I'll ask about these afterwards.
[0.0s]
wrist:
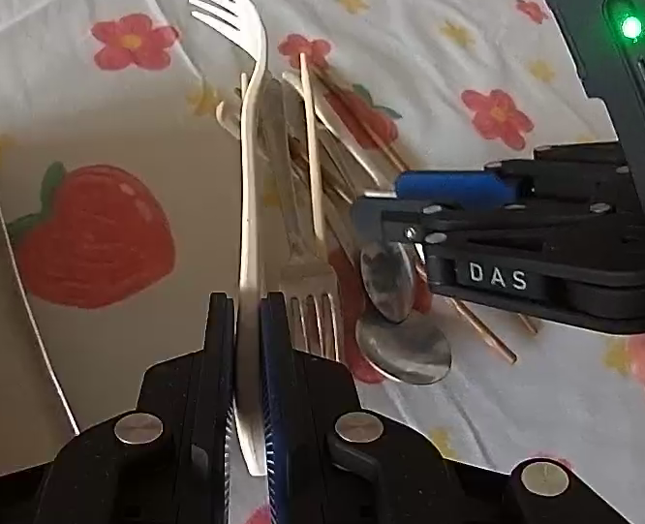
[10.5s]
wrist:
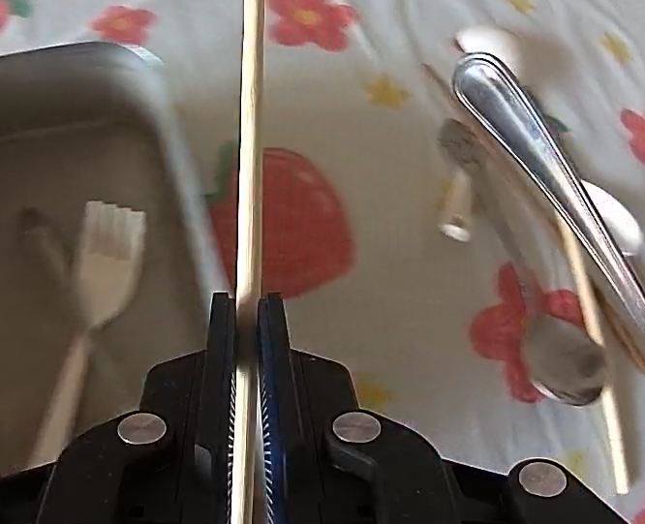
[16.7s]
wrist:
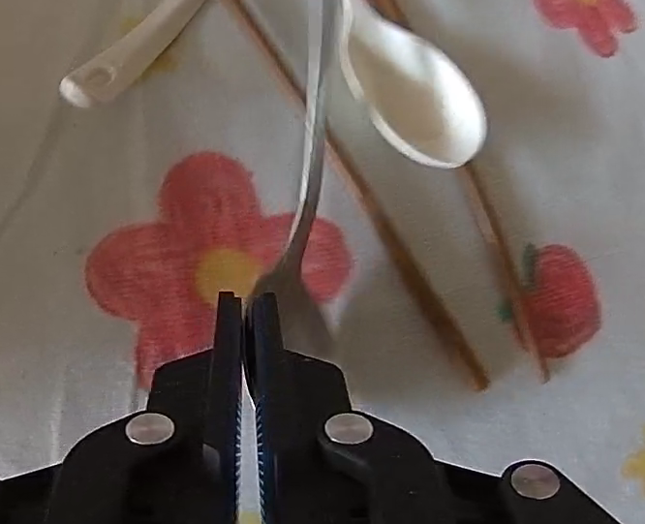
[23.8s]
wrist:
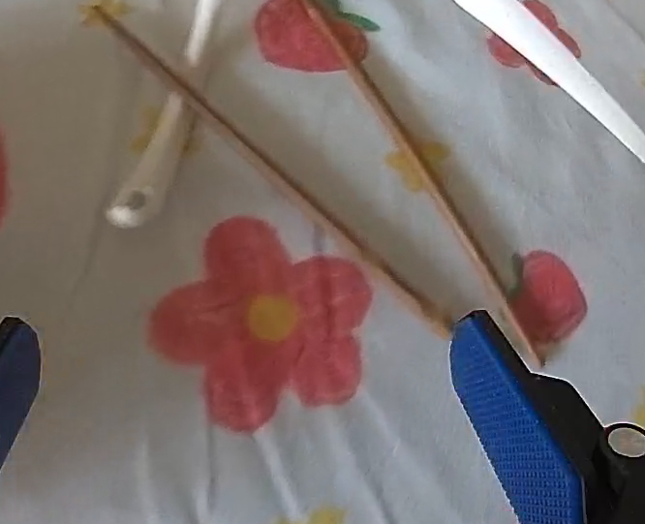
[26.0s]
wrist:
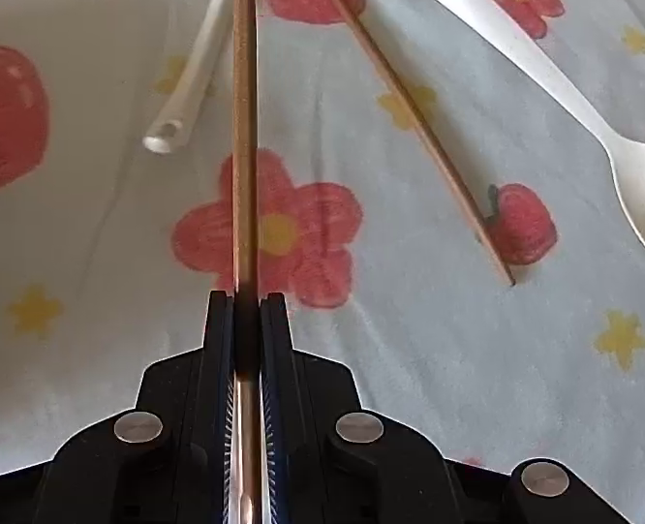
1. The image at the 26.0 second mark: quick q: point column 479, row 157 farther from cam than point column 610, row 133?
yes
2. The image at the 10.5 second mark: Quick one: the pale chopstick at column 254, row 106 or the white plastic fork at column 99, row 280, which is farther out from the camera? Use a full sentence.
In terms of distance to the camera, between the white plastic fork at column 99, row 280 and the pale chopstick at column 254, row 106 the larger belongs to the white plastic fork.
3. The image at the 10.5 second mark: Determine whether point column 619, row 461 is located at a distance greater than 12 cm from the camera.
yes
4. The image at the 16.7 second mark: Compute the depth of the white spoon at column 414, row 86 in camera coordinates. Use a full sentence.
The distance between the camera and the white spoon at column 414, row 86 comes out to 17.7 cm.
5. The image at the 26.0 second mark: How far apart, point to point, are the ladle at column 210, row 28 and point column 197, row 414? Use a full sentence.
In the real scene, the ladle at column 210, row 28 and point column 197, row 414 are separated by 19.9 cm, point to point.
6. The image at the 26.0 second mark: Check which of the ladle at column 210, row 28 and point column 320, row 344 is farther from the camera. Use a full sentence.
Depth comparison of the ladle at column 210, row 28 and point column 320, row 344: the farther is the ladle at column 210, row 28.
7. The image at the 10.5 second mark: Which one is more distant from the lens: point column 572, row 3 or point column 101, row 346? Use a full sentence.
Of the pair point column 572, row 3 and point column 101, row 346, the one farther out is point column 572, row 3.
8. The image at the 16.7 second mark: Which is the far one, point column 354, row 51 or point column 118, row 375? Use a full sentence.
Out of point column 354, row 51 and point column 118, row 375, the one further from the camera is point column 354, row 51.
